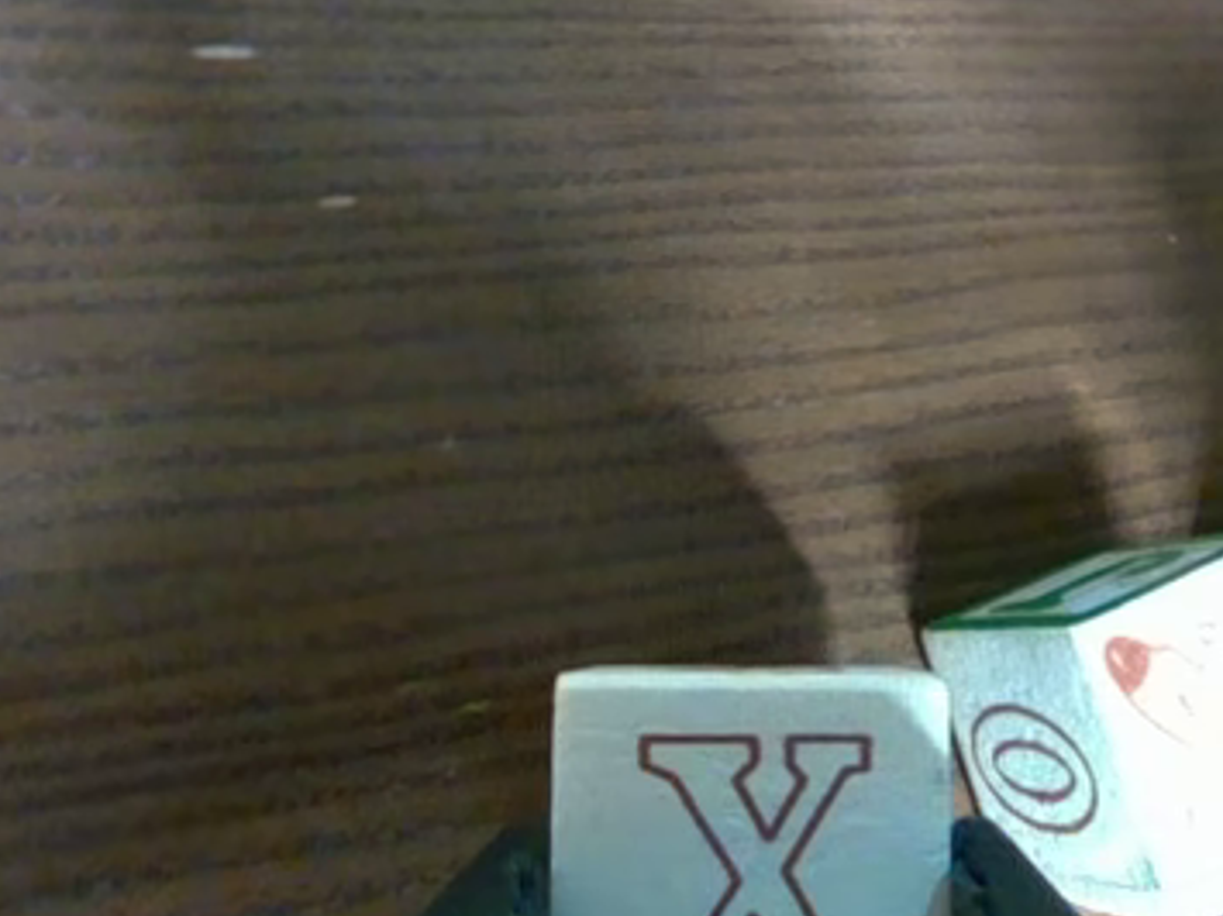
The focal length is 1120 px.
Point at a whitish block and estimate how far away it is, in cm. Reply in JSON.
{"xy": [745, 779], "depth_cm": 8.5}
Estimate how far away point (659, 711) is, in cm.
8.6
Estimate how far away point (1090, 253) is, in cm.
14.7
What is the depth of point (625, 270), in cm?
12.2
